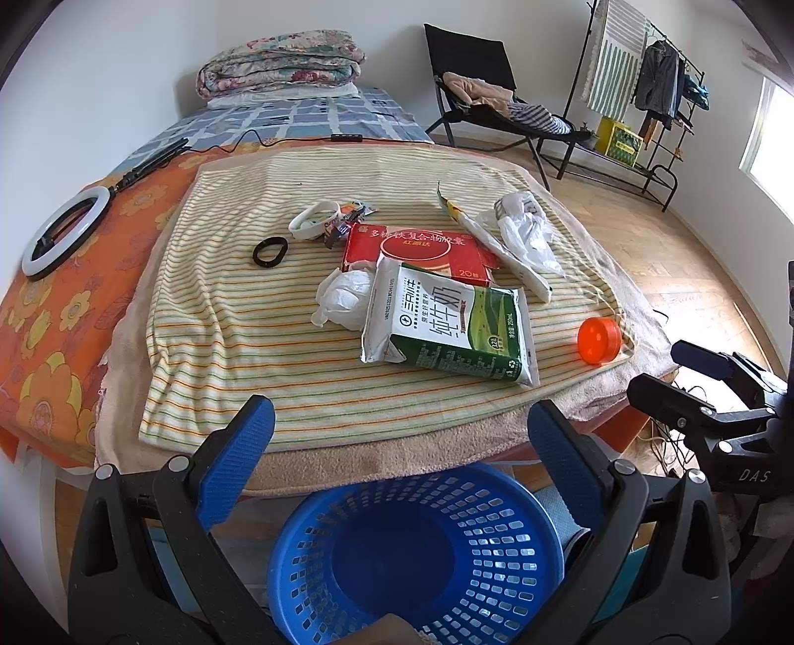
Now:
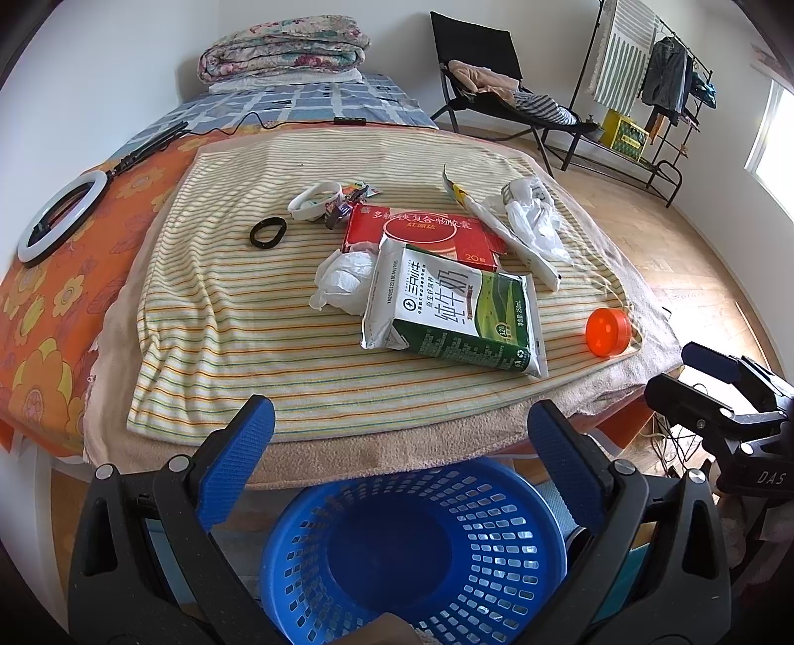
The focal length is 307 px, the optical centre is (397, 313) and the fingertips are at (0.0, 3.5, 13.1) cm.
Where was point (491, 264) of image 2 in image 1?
[484, 279]
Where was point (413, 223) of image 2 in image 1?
[408, 240]
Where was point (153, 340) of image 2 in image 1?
[162, 355]
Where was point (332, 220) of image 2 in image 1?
[331, 240]
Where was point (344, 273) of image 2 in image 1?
[343, 291]
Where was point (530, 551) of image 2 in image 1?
[528, 554]
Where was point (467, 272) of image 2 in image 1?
[460, 288]
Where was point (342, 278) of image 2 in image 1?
[342, 296]
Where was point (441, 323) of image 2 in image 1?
[436, 337]
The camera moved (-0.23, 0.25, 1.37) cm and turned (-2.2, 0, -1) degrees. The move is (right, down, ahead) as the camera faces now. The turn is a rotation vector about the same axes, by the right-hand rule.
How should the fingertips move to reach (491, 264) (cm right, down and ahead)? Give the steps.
Same point in image 1: (484, 279)
Lens distortion: small
With the camera's turn undone = (484, 279) rotated by (2.2, 0, 1) degrees = (485, 269)
Disparity in x = 485 - 491 = -6 px, too small to triangulate
Depth ~ 26.7 cm
Right of the camera ~ 8.5 cm
Down from the camera ~ -4.5 cm
From the fingertips = (right, down, depth) - fingertips = (8.5, -4.5, 26.7) - (0.0, 3.5, 13.1) = (8.5, -8.0, 13.6) cm
Would closing now pinch that exact spot? no
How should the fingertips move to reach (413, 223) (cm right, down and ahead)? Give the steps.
Same point in image 1: (408, 240)
Lens distortion: small
With the camera's turn undone = (408, 240) rotated by (2.2, 0, 1) degrees = (409, 228)
Disparity in y = 228 - 223 = 5 px, too small to triangulate
Depth ~ 28.7 cm
Right of the camera ~ 1.5 cm
Down from the camera ~ -8.7 cm
From the fingertips = (right, down, depth) - fingertips = (1.5, -8.7, 28.7) - (0.0, 3.5, 13.1) = (1.5, -12.2, 15.6) cm
Would closing now pinch that exact spot? no
